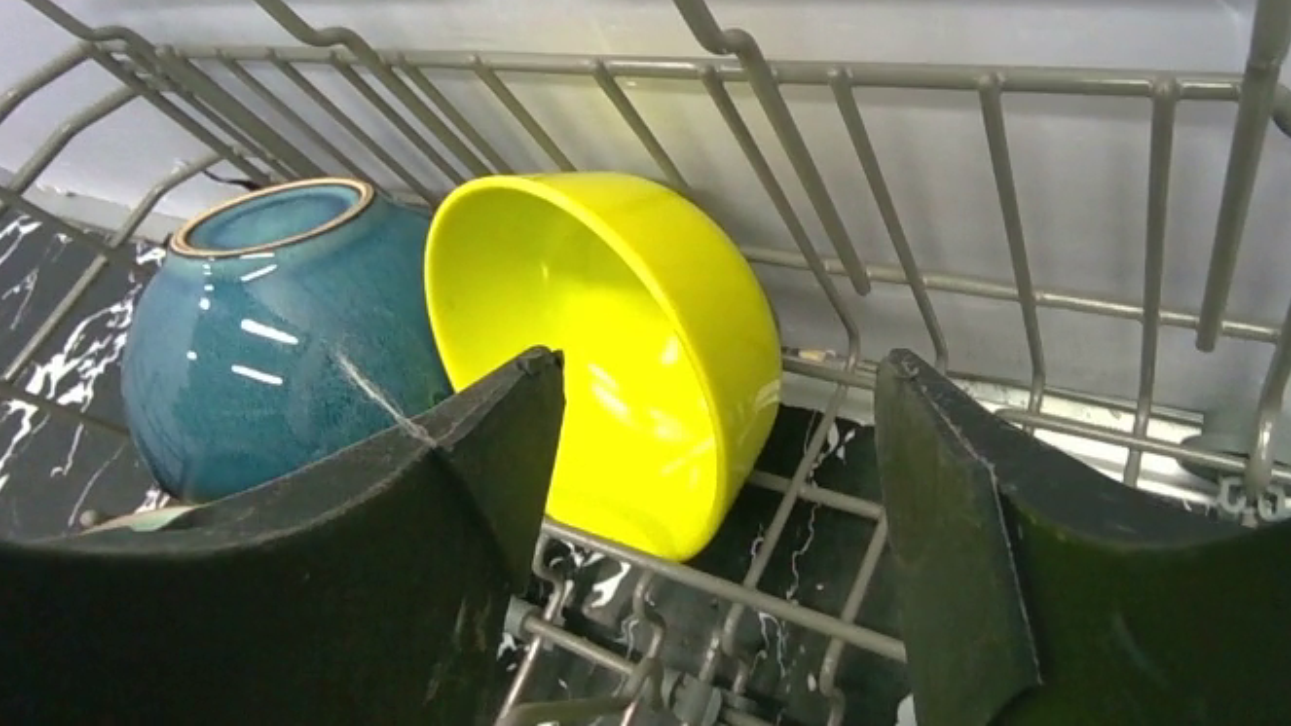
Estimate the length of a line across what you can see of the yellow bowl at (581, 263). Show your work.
Real size ≈ 9.7 cm
Edges: (492, 178), (731, 500)
Size in the image = √((731 - 492)² + (500 - 178)²) = 401 px
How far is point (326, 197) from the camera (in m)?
0.281
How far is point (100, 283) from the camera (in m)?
0.475
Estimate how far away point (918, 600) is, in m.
0.110
